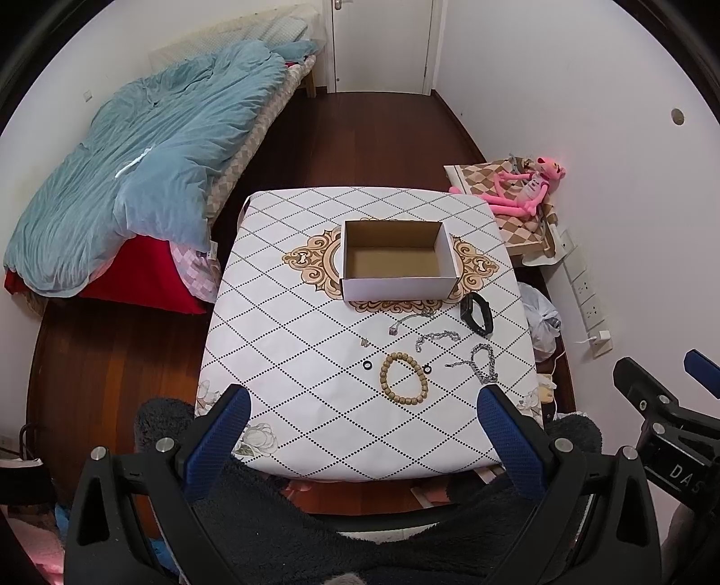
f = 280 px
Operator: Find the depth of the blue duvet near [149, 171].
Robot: 42.3cm
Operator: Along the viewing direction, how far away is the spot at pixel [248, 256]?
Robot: 50.1cm
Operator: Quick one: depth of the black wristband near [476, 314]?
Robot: 44.7cm
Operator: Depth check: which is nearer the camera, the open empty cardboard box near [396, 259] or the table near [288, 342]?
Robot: the table
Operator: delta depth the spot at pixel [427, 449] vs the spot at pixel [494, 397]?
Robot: 25.3cm
